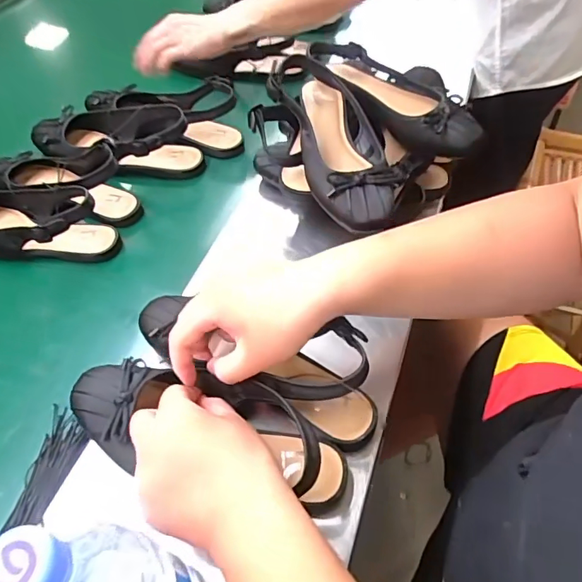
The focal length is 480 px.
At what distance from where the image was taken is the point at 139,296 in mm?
577

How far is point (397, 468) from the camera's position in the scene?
1.155 m

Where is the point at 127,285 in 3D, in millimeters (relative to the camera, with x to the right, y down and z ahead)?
(-200, -7, 588)

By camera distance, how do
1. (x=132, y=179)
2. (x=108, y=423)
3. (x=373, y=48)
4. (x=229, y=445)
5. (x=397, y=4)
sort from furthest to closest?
1. (x=373, y=48)
2. (x=397, y=4)
3. (x=132, y=179)
4. (x=108, y=423)
5. (x=229, y=445)

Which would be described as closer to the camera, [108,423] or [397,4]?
[108,423]

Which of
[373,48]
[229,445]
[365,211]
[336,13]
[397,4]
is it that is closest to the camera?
[229,445]

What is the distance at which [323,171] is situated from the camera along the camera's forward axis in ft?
1.566

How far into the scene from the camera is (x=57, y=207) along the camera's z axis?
617 mm

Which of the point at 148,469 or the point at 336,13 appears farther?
the point at 336,13

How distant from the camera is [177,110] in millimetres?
687

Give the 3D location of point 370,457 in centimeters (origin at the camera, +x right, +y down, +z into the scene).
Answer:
(6.7, 14.0, 40.3)

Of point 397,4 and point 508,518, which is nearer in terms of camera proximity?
point 508,518

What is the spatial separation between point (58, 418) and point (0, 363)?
0.350ft

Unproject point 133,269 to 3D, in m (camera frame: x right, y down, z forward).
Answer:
(-0.199, -0.028, 0.607)

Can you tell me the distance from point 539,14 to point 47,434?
2.786 feet

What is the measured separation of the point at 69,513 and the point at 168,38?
0.629m

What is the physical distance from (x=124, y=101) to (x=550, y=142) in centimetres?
91.2

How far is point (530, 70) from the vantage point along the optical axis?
2.554 ft

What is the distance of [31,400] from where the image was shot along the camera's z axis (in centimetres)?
48.0

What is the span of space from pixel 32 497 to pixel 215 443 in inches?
8.29

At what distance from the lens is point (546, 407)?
0.541m

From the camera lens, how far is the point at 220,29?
27.53 inches

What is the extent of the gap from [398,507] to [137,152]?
95.8 cm
